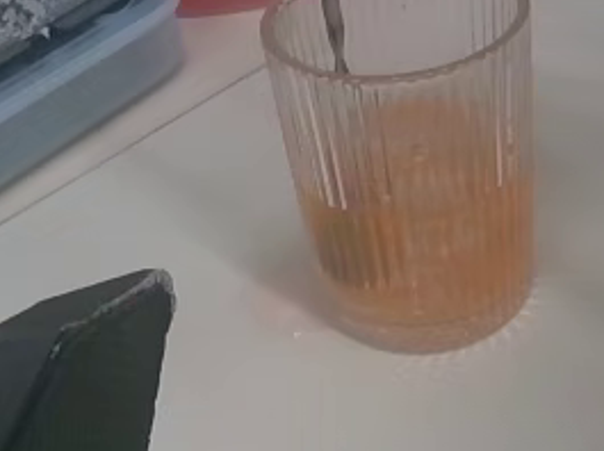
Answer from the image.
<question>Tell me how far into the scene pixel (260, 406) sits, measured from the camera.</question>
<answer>255mm.</answer>
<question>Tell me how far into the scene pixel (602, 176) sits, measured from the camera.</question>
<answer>301mm.</answer>
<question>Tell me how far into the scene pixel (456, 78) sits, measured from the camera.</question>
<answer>206mm.</answer>
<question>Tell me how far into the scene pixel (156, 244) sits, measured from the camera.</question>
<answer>322mm.</answer>
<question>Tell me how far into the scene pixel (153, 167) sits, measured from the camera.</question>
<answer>358mm.</answer>
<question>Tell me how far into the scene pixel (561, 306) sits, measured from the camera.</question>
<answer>262mm.</answer>
